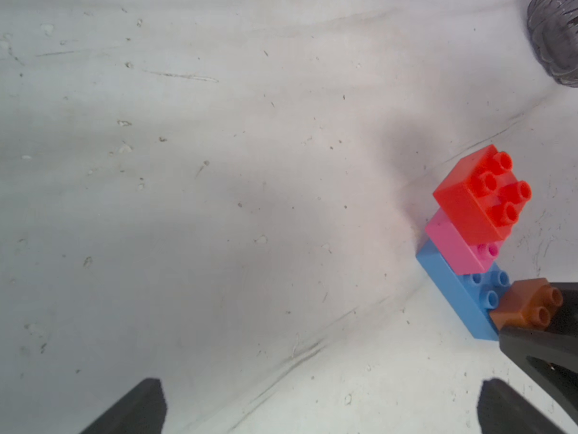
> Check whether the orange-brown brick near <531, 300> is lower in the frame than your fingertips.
No.
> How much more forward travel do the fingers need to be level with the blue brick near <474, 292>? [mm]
Estimated 82 mm.
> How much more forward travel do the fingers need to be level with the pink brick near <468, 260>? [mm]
Estimated 74 mm.
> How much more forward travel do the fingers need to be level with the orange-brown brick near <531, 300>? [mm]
Estimated 71 mm.
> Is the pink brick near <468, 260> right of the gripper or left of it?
Looks like right.
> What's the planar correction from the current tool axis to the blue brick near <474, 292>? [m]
It's 0.085 m right and 0.031 m down in the gripper's frame.
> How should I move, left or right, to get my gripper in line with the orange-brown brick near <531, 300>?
Right, as far as I can tell.
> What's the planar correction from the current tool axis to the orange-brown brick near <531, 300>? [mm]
It's 110 mm right and 27 mm down.
